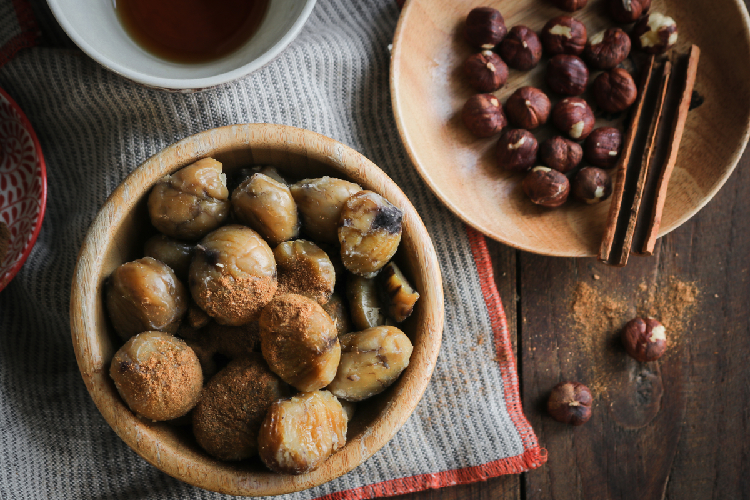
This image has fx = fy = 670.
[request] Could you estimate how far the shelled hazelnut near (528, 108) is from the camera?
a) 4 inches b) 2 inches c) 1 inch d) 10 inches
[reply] d) 10 inches
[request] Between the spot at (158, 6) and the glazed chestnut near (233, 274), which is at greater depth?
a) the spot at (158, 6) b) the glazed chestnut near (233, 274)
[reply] a) the spot at (158, 6)
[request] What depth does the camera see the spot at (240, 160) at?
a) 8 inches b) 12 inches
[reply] a) 8 inches
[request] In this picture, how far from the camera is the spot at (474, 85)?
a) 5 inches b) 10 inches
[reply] b) 10 inches
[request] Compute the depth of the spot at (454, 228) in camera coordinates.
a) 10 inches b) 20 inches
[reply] a) 10 inches
